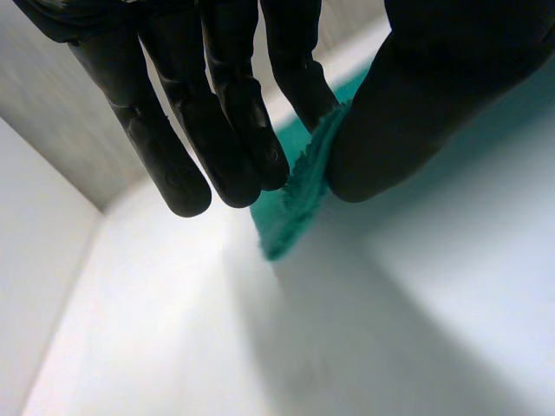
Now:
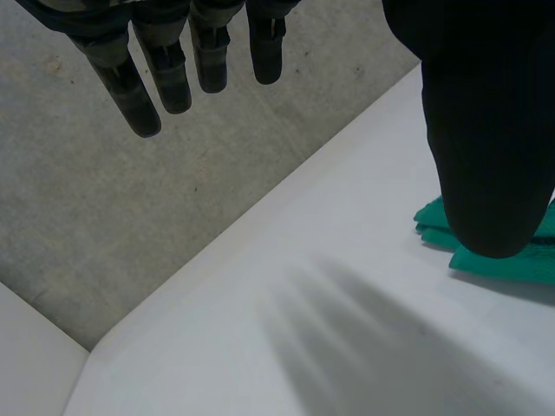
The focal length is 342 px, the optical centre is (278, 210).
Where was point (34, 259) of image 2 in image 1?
[48, 113]
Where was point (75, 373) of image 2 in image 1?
[91, 227]
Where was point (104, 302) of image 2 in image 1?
[117, 169]
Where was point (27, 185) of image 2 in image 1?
[39, 29]
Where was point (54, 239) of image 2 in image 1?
[69, 95]
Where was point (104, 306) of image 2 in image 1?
[117, 172]
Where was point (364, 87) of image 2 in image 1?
out of view
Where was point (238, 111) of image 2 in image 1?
out of view
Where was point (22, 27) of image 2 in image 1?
out of view
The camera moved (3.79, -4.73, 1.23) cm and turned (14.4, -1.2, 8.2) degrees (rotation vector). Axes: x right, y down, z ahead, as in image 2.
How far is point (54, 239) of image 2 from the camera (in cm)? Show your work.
Same point in image 1: (69, 95)
Lens distortion: small
Corrected for the turn = (69, 95) rotated by (-14.4, 1.2, -8.2) degrees = (79, 214)
Parallax in x = 79 − 54 = 25 px
Pixels from centre = 79 − 278 = -199 px
Depth = (focal length × move right − pixels from centre × move ahead) / parallax = (342 × 3.79 − (-199) × 1.23) / 25 = (1296.18 − (-244.77)) / 25 = 1540.95 / 25 = 61.6 cm
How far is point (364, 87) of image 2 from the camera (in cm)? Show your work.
Same point in image 1: out of view, so can't triangulate
Depth by eye ≈ 73.1 cm
